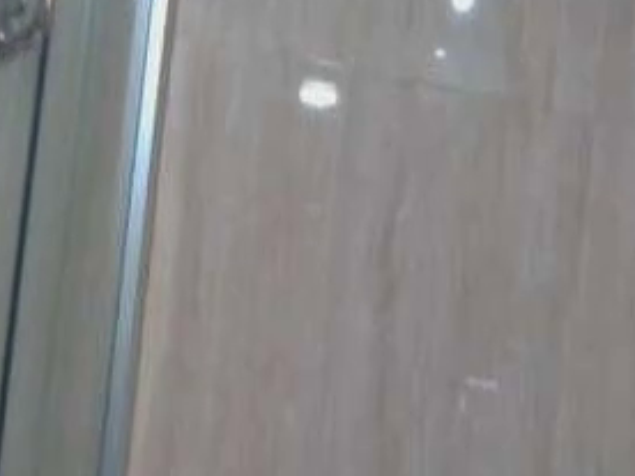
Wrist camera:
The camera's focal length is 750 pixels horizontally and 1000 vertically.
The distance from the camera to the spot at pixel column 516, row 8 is 104.7 centimetres.
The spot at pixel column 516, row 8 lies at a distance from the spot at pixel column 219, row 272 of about 48.6 centimetres.
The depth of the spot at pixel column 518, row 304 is 95.9 centimetres.
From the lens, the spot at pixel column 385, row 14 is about 104.9 centimetres away.
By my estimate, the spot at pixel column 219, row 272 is 98.2 centimetres from the camera.
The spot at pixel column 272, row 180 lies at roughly 100.6 centimetres from the camera.
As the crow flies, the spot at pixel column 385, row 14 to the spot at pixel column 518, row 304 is 34.7 centimetres.
